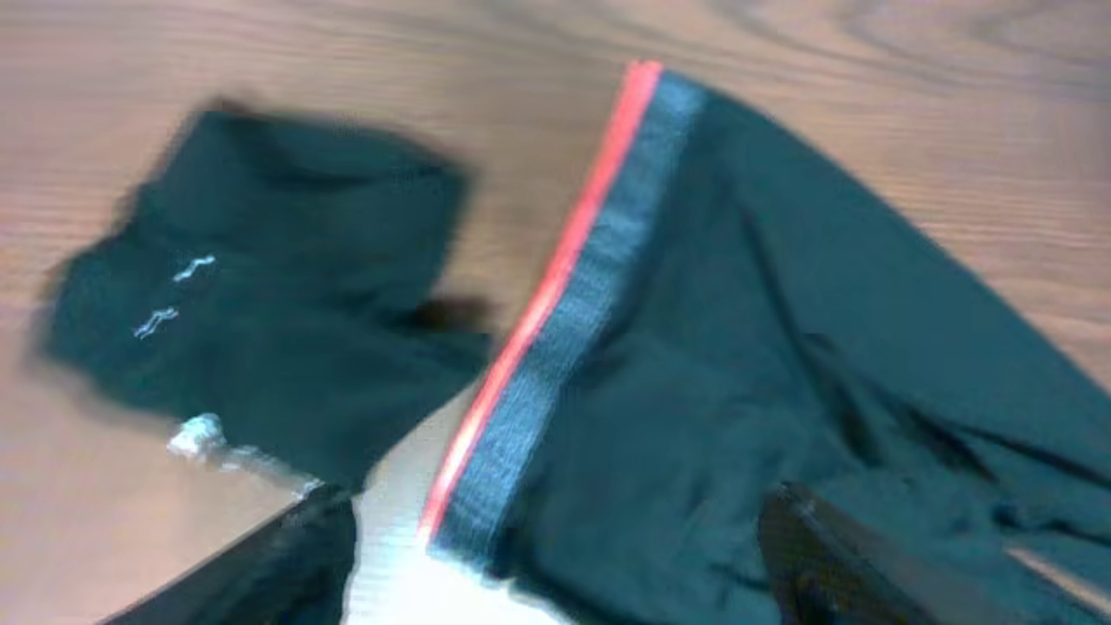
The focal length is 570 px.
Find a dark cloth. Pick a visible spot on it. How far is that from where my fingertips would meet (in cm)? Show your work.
Where the fingertips would meet: at (553, 513), depth ≈ 9.5 cm
Dark cloth: at (240, 311), depth ≈ 30.1 cm
Ahead = object depth − fingertip depth = 30.1 − 9.5 = 20.6 cm
Right of the fingertips ≈ -17.0 cm
Down from the fingertips ≈ -3.5 cm
Straight-line distance = √(ahead² + right² + down²) = √(20.6² + (-17.0)² + (-3.5)²) = 26.9 cm
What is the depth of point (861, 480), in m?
0.372
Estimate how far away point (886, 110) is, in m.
0.415
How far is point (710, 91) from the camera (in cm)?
40.3
